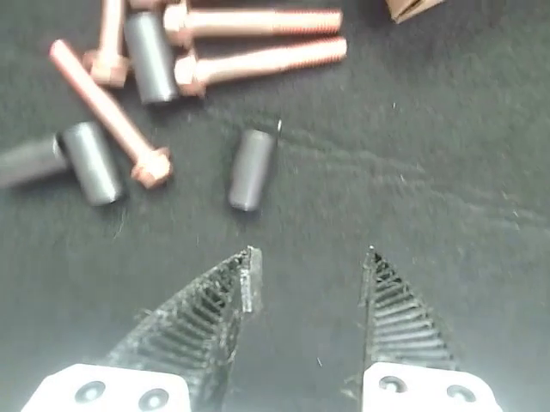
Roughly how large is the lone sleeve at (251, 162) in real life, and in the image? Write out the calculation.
Real size: about 4.1 cm
Endpoints: (238, 208), (261, 130)
Apparent size = sqrt((261 - 238)^2 + (208 - 130)^2) = 81 px
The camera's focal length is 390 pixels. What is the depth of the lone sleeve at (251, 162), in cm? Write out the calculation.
Distance = focal length * real size / apparent size = 390 * 4.1 / 81 = 19.7 cm
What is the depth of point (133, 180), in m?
0.200
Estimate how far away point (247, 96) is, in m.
0.190
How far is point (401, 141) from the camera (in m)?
0.191
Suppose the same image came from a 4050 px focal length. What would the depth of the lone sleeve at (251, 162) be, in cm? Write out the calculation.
Distance = focal length * real size / apparent size = 4050 * 4.1 / 81 = 205.0 cm
